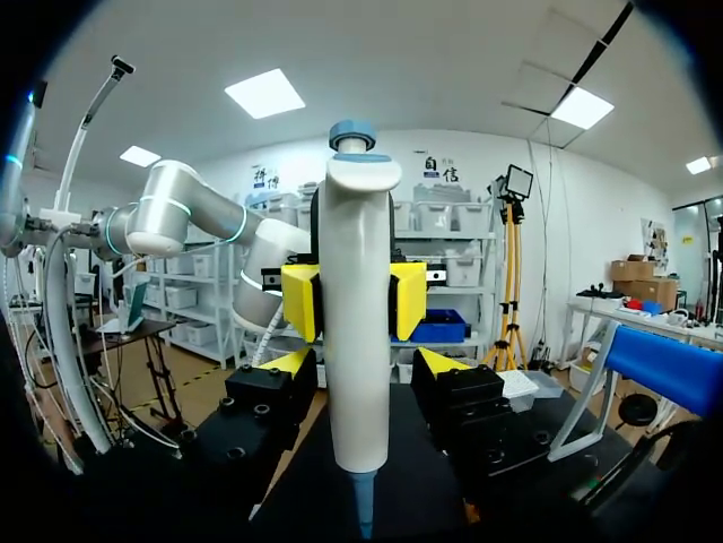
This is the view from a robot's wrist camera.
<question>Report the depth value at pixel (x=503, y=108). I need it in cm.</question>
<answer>165.5 centimetres from the camera.</answer>
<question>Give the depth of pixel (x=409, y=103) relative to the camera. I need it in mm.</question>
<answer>1863 millimetres.</answer>
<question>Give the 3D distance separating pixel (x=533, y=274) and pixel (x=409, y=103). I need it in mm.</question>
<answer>approx 2143 millimetres</answer>
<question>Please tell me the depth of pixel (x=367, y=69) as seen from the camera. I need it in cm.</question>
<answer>142.5 centimetres or so.</answer>
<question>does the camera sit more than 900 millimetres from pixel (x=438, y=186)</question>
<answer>yes</answer>
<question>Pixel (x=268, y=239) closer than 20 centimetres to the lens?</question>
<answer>no</answer>
